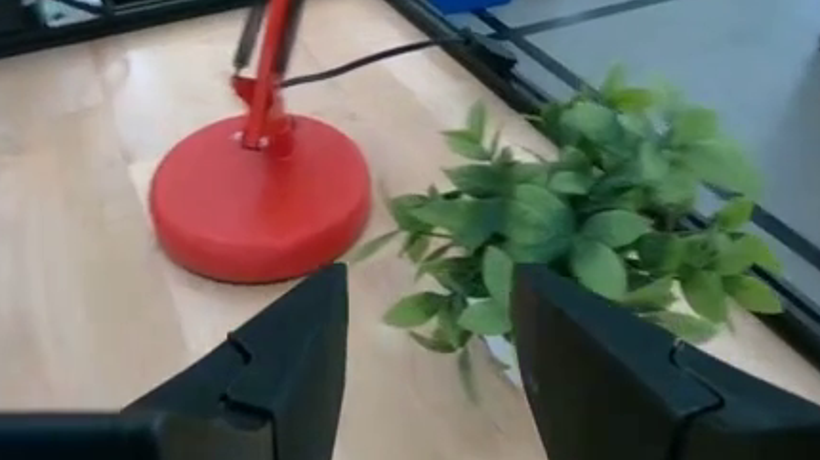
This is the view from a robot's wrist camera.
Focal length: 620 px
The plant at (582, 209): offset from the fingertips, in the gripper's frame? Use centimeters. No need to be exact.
7 to the right, 4 down, 13 forward

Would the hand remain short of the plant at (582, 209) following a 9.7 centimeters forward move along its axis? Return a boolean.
True

